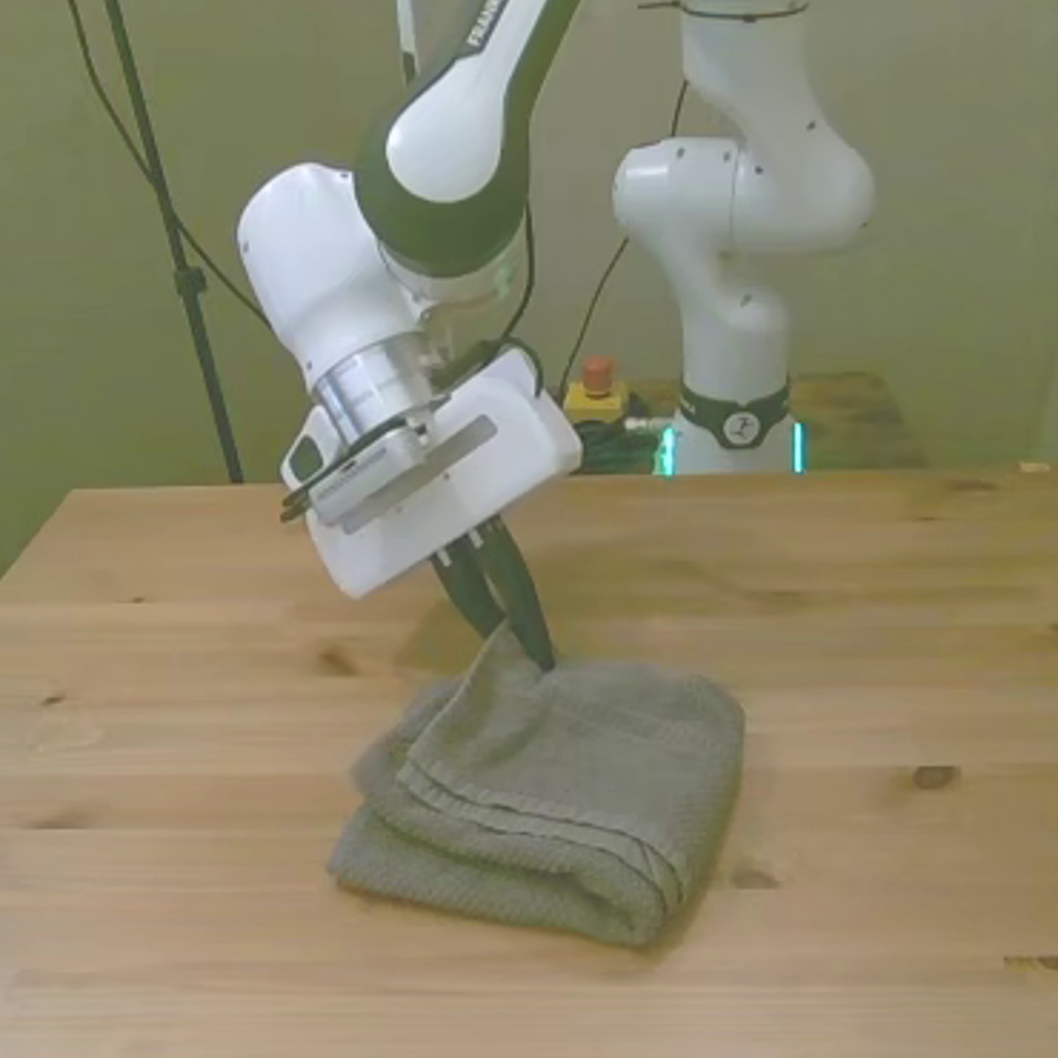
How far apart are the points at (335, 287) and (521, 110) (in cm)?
15.4
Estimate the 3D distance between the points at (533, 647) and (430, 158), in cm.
29.5
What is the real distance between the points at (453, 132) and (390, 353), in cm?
13.8
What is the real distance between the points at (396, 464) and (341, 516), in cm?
6.1
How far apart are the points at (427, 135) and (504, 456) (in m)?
0.18
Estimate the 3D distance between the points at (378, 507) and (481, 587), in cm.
8.4
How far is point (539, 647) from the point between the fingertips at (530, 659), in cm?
1.3
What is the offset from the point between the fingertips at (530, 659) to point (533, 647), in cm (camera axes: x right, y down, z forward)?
0.2, -0.8, -1.4
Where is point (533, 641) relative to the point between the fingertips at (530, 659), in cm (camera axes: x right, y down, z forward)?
0.2, -1.2, -1.2
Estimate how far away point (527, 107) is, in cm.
63.2
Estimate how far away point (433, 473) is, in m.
0.70
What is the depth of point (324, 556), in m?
0.75
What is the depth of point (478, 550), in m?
0.71
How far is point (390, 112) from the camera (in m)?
0.62
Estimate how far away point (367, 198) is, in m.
0.62
